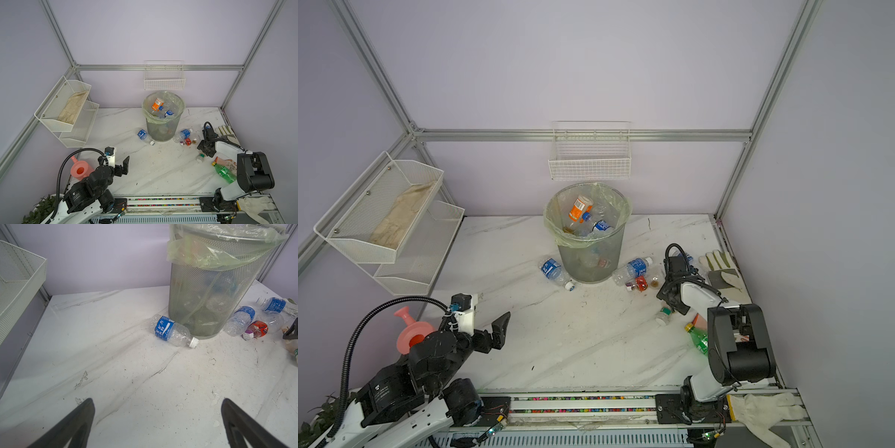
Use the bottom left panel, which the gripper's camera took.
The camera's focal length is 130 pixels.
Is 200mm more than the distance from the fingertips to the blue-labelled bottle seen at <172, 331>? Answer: no
